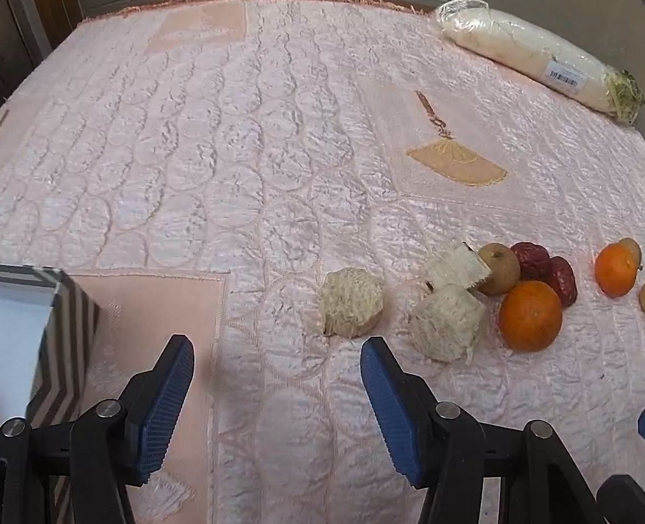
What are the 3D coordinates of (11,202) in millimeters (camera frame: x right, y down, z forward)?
(-203, -41, 153)

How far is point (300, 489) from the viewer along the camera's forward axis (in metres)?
0.107

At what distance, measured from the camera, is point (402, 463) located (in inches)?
2.86

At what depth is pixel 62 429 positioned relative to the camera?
0.198ft

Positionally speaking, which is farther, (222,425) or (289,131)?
(289,131)

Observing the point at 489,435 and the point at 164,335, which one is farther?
the point at 164,335

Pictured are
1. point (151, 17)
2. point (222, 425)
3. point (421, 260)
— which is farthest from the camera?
point (151, 17)

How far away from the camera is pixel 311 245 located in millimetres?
161

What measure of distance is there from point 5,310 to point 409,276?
0.684 feet

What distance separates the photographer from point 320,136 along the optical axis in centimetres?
20.2

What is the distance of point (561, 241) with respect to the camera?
0.187 m

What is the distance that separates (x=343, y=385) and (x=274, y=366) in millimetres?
29

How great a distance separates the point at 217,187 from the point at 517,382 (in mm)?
182

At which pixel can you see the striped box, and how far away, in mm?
(66,314), 101 mm

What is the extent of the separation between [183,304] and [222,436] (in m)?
0.059

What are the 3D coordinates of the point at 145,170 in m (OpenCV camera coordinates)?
(-0.102, -0.055, 0.176)

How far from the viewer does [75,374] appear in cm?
10.5

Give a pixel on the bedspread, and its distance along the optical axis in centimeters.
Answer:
(191, 133), 19.5 centimeters

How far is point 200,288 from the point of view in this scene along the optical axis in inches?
5.63
